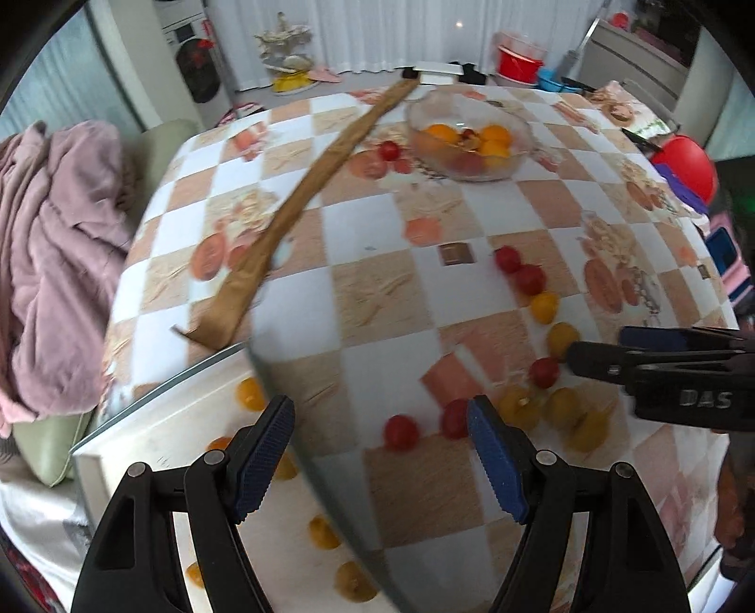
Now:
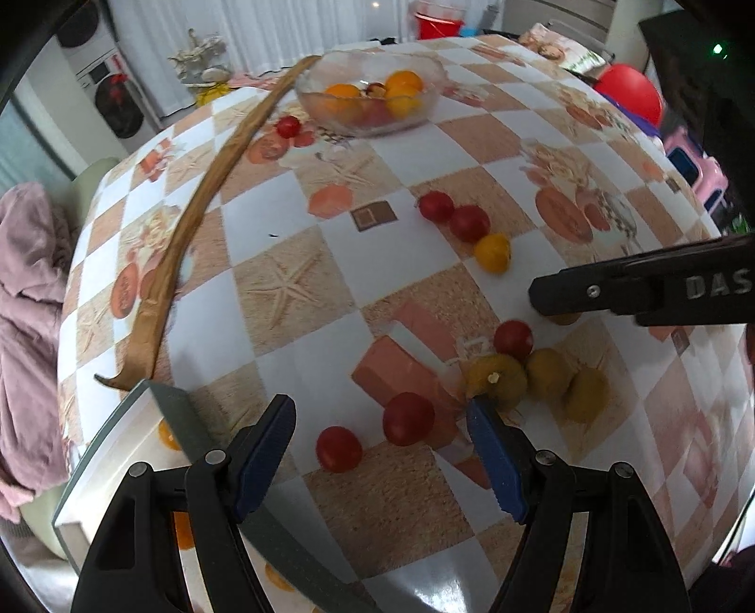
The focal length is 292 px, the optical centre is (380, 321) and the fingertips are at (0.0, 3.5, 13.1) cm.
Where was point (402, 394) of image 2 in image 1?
[457, 401]
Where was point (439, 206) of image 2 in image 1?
[509, 260]
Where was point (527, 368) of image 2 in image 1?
[550, 400]
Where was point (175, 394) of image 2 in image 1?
[260, 362]
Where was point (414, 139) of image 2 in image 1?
[496, 192]
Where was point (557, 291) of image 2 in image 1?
[587, 346]
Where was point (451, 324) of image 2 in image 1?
[502, 355]
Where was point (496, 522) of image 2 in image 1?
[501, 518]
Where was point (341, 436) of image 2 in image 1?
[405, 423]
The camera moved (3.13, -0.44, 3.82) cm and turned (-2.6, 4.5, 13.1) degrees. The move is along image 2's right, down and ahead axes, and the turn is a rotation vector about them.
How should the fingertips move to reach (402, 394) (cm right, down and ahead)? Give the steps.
Same point in image 1: (457, 401)
Lens distortion: too large to triangulate
Depth by eye ≈ 12.3 cm
Right of the camera = (x - centre x) · depth / focal length = (402 - 380) · 12.3 / 292 = 0.9 cm
Down from the camera = (y - centre y) · depth / focal length = (394 - 321) · 12.3 / 292 = 3.1 cm
Offset = (right, down, depth) - fingertips = (0.9, 3.1, 12.3) - (0.0, 3.5, 13.1) = (0.9, -0.4, -0.8) cm
If I closed now, would that point be between the fingertips? yes
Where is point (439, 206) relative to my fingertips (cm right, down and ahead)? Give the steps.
Same point in image 1: (509, 260)
Lens distortion: too large to triangulate
Depth by eye ≈ 15.6 cm
Right of the camera ≈ 3.4 cm
Down from the camera ≈ -6.6 cm
Offset = (right, down, depth) - fingertips = (3.4, -6.6, 15.6) - (0.0, 3.5, 13.1) = (3.4, -10.1, 2.5) cm
If I closed now, would that point be between the fingertips? no
